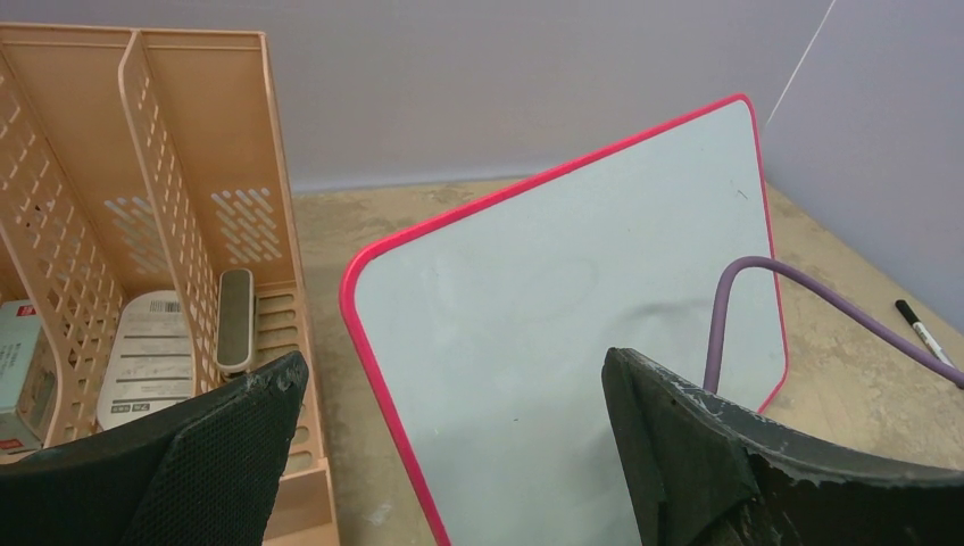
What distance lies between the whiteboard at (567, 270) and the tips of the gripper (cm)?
16.1
